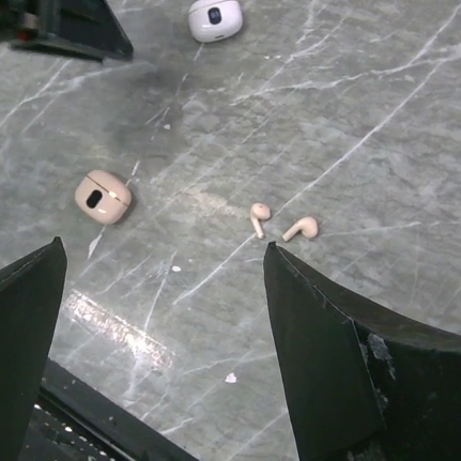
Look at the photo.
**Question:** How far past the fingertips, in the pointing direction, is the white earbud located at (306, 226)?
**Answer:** I'd say 13.6 centimetres.

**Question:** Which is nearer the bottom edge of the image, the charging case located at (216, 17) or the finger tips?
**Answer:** The finger tips are closer to the bottom edge than the charging case located at (216, 17).

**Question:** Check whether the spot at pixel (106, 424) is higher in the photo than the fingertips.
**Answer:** No.

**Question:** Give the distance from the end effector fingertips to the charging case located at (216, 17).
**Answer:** Distance is 33.7 centimetres.

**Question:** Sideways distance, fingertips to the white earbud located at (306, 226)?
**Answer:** About 11.5 centimetres to the right, I think.

